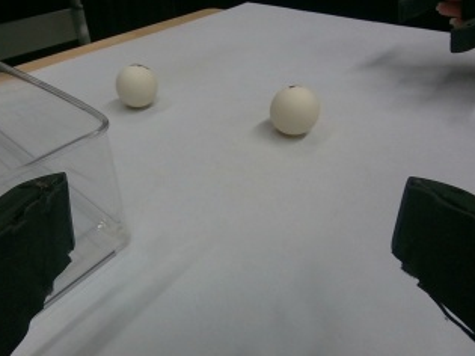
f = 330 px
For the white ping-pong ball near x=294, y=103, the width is 3.8 cm.
